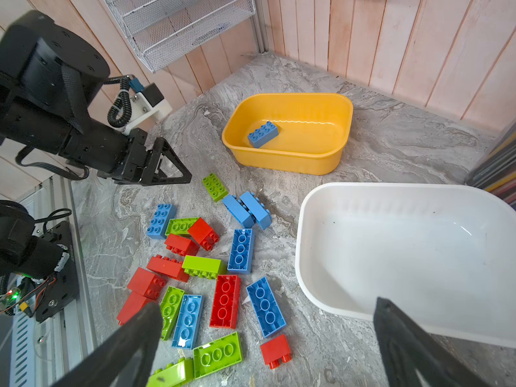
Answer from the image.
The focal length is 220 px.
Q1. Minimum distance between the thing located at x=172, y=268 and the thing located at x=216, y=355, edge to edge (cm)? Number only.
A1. 9.2

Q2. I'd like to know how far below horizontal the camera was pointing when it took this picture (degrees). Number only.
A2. 52

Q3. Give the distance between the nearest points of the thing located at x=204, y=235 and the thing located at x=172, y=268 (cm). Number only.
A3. 3.9

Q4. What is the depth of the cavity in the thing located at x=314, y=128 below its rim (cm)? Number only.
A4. 6.1

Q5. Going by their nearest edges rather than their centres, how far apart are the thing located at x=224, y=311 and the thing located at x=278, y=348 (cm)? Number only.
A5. 4.6

